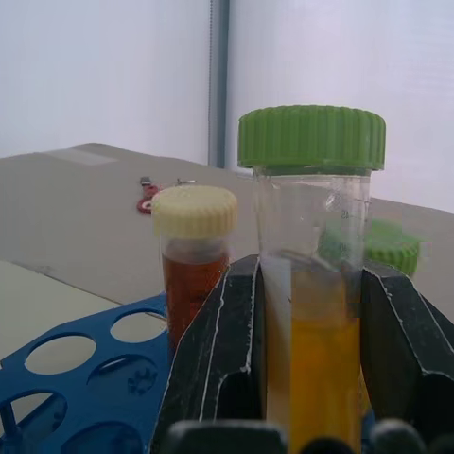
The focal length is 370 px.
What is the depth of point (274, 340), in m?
0.081
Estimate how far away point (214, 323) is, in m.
0.064
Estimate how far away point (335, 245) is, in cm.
7.7
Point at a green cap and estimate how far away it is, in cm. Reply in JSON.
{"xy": [330, 136], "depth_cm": 7.0}
